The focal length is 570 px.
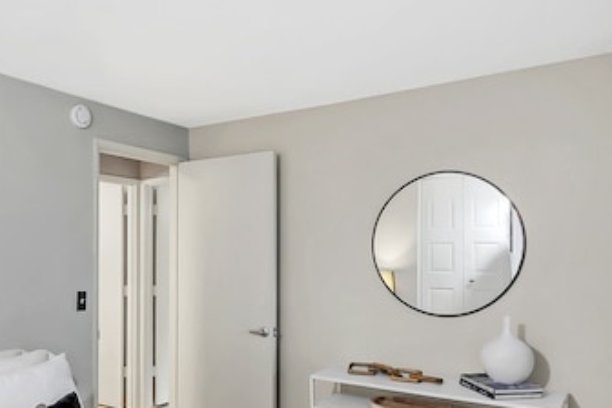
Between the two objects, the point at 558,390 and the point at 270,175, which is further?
the point at 270,175

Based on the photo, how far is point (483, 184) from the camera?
3.24 meters

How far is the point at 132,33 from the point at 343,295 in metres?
1.95

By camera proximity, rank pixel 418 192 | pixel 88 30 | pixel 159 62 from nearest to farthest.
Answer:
pixel 88 30 → pixel 159 62 → pixel 418 192

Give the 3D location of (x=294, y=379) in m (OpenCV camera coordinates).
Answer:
(-0.08, 1.14, 3.64)

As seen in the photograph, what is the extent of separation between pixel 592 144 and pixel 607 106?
0.60 feet

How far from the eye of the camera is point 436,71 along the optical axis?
3.18m

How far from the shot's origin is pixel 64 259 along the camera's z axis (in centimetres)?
310

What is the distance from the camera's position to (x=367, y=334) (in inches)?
135

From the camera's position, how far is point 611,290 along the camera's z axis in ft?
9.67

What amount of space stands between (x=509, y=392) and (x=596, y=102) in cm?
143

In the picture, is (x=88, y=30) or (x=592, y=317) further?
(x=592, y=317)

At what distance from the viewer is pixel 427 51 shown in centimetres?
288

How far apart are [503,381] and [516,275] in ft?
1.81

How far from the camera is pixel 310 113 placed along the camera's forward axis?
3748mm

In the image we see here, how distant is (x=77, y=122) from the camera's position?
3234mm

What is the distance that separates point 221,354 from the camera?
12.4 ft

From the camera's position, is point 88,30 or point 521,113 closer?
point 88,30

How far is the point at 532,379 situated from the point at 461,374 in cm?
33

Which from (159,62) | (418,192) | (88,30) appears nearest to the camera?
(88,30)

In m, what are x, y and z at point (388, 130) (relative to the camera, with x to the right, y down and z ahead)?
(0.45, -0.41, 3.51)

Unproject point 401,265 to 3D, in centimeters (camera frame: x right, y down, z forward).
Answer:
(52, 36, 339)

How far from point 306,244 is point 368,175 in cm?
58
